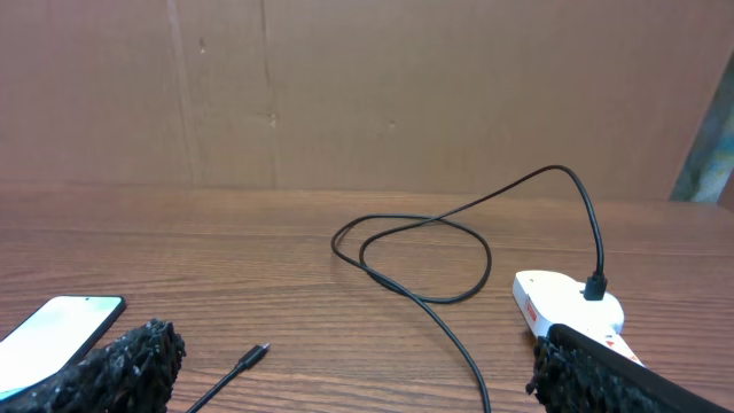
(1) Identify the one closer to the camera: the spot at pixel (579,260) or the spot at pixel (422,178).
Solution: The spot at pixel (579,260).
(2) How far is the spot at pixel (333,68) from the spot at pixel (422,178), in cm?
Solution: 22.6 cm.
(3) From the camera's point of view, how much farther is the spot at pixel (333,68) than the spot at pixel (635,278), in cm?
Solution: 13.8 cm.
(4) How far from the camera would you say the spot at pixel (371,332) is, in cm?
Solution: 34.4 cm.
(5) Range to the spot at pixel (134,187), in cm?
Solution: 64.2 cm.
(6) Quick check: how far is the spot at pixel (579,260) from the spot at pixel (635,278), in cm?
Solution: 5.8 cm.
